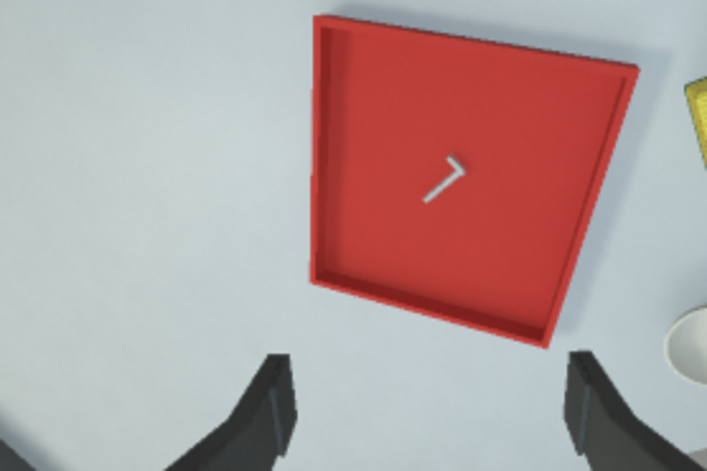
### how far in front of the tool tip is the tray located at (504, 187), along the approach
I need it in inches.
Close to 10.8 inches.

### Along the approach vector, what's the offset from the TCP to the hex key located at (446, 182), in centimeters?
Looks like 28.1 centimeters.

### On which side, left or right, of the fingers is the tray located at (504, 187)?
Easy: right.

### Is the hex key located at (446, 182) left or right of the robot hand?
It's right for the hex key located at (446, 182).

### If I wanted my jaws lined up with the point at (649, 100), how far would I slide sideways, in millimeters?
Close to 164 millimeters right.

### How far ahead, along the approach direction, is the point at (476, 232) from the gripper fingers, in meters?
Roughly 0.286 meters ahead of the tips.

